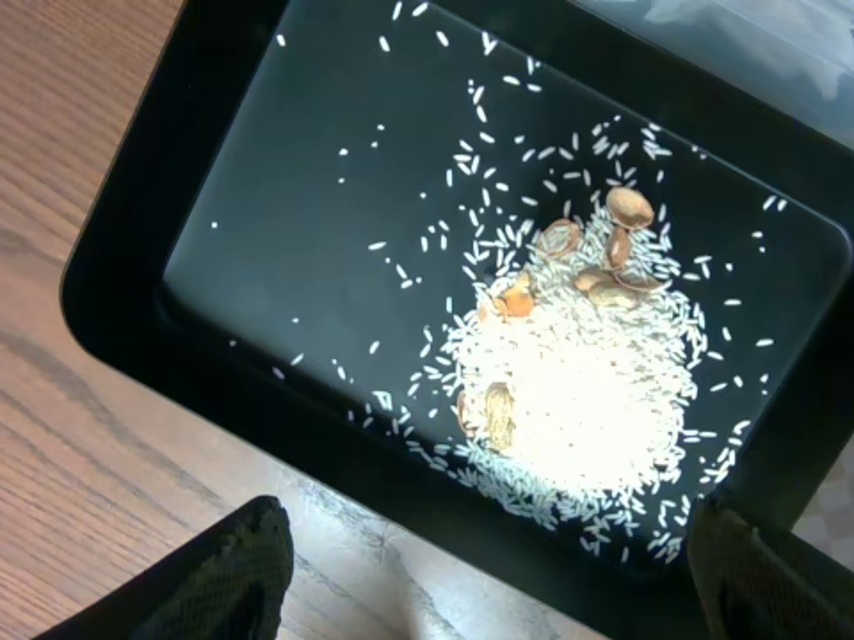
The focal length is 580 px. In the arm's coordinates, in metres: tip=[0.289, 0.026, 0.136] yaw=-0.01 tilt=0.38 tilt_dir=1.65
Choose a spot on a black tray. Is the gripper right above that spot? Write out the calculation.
Black tray: at (185, 292)
Spot straight below the gripper: (494, 377)
Gap right in the image ~ -0.132 m
Gap up in the image ~ 0.034 m
Image right, in the arm's axes = (cos(yaw), sin(yaw)) = (cos(-0.01), sin(-0.01)) = (1.000, -0.010)
Image up, in the arm's axes = (-sin(yaw), cos(yaw)) = (0.010, 1.000)
Move = gap right * image right + gap up * image up = -0.132 * (1.000, -0.010) + 0.034 * (0.010, 1.000) = (-0.132, 0.035) m
Goal = tip + move = (0.289, 0.026) + (-0.132, 0.035) = (0.157, 0.061) m
Distance to move = sqrt((-0.132)**2 + 0.035**2) = 0.137 m
Lined up (within 0.02 m)? 0.137 >= 0.02, so no
